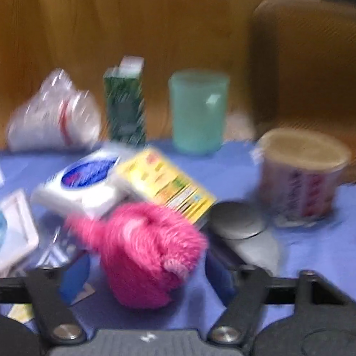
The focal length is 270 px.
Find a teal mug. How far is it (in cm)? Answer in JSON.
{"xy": [197, 111], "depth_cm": 31.5}
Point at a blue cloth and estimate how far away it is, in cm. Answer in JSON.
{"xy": [314, 248], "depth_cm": 17.2}
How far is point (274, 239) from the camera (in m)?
0.182
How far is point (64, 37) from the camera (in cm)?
40.4
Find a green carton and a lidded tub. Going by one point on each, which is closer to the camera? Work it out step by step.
Green carton: pixel (124, 103), depth ≈ 32.0 cm
Lidded tub: pixel (300, 173), depth ≈ 18.3 cm
Depths: 18.3 < 32.0
Closer to the camera: lidded tub
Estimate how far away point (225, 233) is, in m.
0.185
